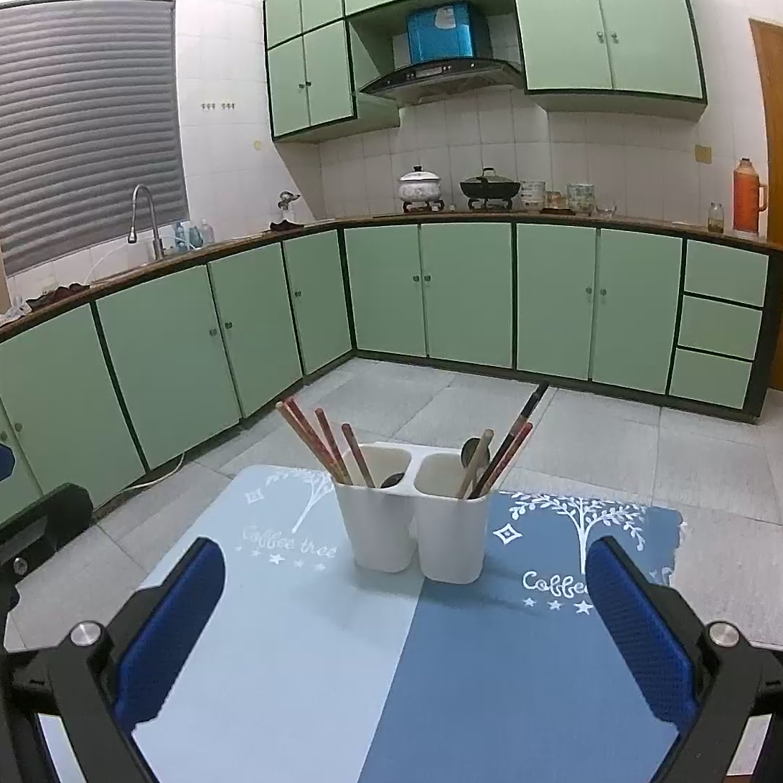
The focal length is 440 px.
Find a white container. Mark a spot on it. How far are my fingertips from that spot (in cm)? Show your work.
Where the fingertips would meet: at (409, 541), depth ≈ 12.9 cm
White container: at (449, 526), depth ≈ 39.2 cm
Ahead = object depth - fingertip depth = 39.2 - 12.9 = 26.3 cm
Right of the fingertips ≈ 3.8 cm
Down from the fingertips ≈ 6.0 cm
Distance = sqrt(ahead^2 + right^2 + down^2) = sqrt(26.3^2 + 3.8^2 + 6.0^2) = 27.2 cm
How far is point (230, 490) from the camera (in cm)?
60.3
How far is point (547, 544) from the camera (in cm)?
46.9
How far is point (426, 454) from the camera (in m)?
0.435
